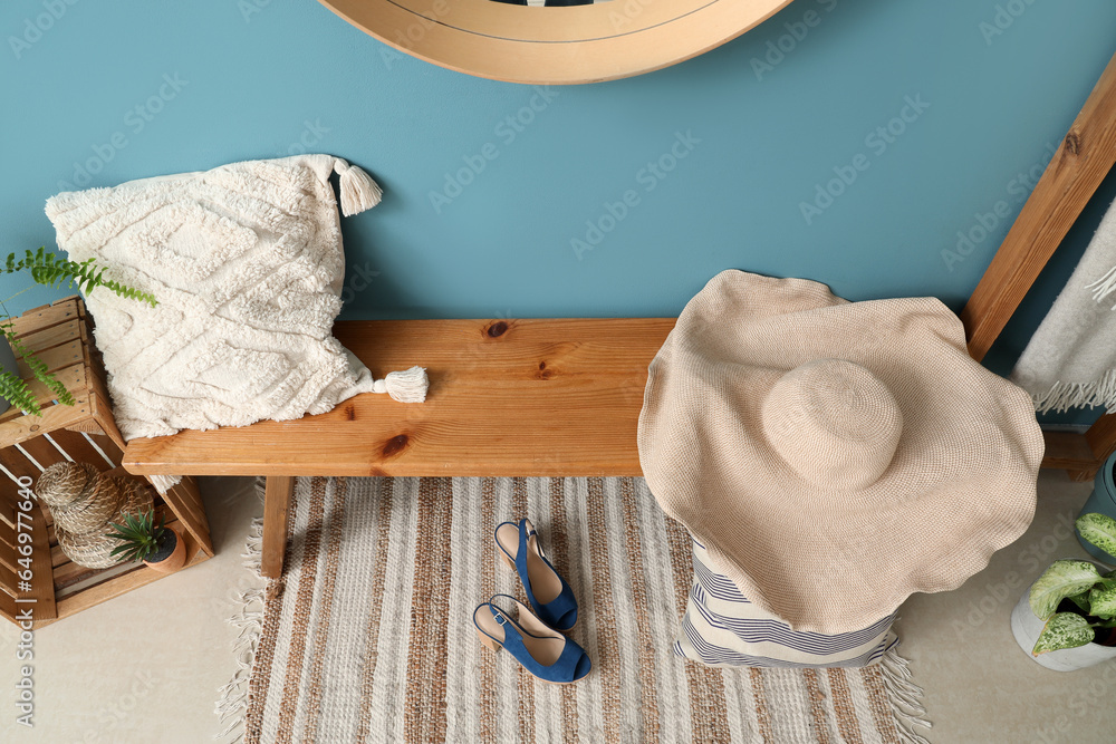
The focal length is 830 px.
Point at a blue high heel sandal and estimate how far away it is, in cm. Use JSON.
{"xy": [530, 641], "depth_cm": 139.3}
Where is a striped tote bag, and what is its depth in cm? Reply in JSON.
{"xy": [763, 631], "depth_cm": 124.1}
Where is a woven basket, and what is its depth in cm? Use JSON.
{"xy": [100, 538], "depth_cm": 141.0}
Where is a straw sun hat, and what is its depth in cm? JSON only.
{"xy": [836, 448], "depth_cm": 110.8}
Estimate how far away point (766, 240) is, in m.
1.33
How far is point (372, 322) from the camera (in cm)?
142.6
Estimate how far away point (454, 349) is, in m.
1.38
